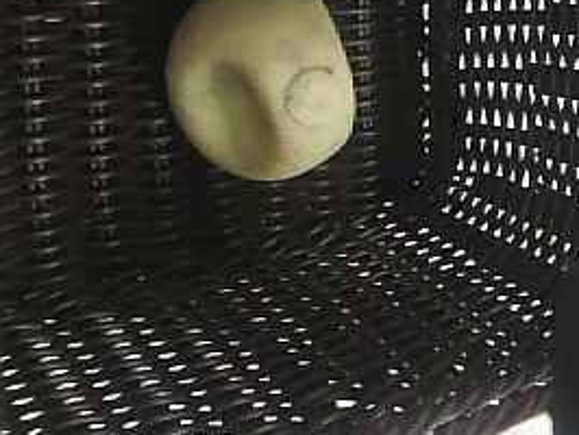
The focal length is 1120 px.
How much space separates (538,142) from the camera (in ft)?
1.242

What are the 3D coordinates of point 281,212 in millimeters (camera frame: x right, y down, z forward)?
(-3, -2, 389)

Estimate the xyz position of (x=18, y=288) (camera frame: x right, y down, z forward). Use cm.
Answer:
(-7.9, 2.0, 33.6)

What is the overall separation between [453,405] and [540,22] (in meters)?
0.131

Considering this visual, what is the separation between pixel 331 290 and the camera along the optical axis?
363 millimetres

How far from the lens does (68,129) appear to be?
0.335 metres

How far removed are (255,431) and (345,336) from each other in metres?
0.054

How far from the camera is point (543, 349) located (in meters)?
0.344

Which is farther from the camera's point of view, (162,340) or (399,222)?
(399,222)

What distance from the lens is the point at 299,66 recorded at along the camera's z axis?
12.86 inches

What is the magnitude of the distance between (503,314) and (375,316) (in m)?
0.041

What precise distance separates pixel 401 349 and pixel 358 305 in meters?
0.025

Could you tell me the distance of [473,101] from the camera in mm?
397

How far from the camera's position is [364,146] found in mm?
404

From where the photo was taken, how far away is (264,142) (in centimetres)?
33.3

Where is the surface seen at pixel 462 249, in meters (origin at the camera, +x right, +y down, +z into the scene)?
(0.060, 0.011, 0.392)

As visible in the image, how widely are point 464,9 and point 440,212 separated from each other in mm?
74

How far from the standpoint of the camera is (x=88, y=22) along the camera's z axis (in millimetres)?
331

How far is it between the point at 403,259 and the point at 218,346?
8.3 centimetres
